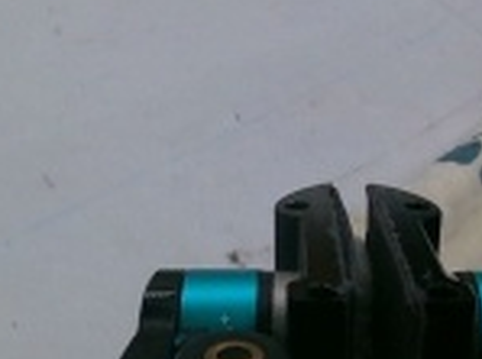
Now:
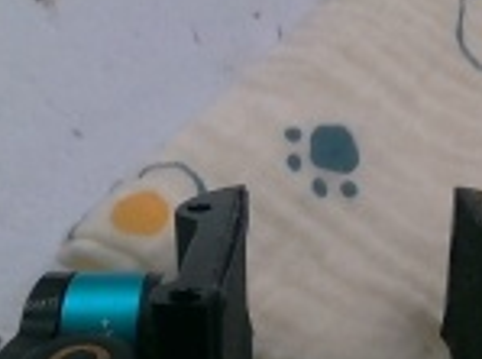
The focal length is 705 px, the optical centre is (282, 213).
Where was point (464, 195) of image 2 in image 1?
on the gripper
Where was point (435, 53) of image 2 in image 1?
out of view
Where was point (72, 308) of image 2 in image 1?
on the gripper
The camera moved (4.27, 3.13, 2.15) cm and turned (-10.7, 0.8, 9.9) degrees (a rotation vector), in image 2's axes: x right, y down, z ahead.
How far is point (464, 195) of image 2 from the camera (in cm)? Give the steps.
Same point in image 1: it moves with the camera, so can't triangulate
Depth by eye: about 9.9 cm
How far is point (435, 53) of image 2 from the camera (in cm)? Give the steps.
Same point in image 1: out of view, so can't triangulate
Depth by eye: about 14.5 cm
